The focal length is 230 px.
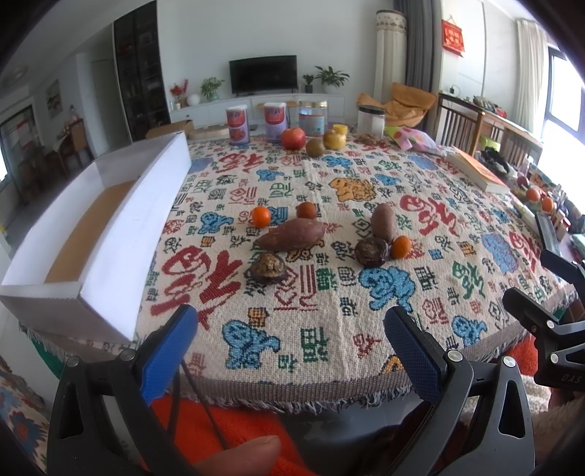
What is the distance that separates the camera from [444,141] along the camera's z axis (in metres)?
1.832

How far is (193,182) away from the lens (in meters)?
0.469

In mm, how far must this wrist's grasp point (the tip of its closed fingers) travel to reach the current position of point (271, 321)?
113

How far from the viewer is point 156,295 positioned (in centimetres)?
25.2

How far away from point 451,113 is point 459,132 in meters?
0.242

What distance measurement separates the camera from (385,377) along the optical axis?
6.98 inches

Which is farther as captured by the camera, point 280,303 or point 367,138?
point 367,138

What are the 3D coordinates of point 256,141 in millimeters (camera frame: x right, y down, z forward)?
(-103, -312, 647)

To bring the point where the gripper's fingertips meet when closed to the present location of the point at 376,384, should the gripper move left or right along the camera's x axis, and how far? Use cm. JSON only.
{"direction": "right", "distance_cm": 8.5}

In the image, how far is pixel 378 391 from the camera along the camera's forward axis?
17.6 centimetres

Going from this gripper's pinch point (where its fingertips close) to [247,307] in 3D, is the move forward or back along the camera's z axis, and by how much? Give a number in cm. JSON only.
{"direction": "forward", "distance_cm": 11.4}

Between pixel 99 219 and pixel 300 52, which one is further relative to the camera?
pixel 300 52

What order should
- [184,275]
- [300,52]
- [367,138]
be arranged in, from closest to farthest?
[184,275], [367,138], [300,52]

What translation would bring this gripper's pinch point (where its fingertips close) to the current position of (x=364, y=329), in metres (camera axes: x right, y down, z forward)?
(0.079, 0.057, 0.086)

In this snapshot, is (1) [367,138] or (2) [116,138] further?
(2) [116,138]

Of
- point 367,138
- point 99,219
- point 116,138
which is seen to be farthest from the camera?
point 116,138

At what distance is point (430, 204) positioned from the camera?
0.383m

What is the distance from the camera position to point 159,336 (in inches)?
2.90

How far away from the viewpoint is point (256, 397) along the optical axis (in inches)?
7.09

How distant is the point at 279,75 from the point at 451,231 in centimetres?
295.0

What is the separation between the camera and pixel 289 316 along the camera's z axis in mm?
234

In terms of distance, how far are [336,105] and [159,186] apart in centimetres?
285.8

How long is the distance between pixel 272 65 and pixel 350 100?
1122 mm

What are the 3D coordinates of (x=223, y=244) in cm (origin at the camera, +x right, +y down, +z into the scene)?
(-9.7, 0.2, 31.9)

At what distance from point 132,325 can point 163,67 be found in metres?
3.345

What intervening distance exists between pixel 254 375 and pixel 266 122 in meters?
0.627

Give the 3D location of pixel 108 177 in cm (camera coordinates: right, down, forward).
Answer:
(-52.1, -18.9, 47.5)
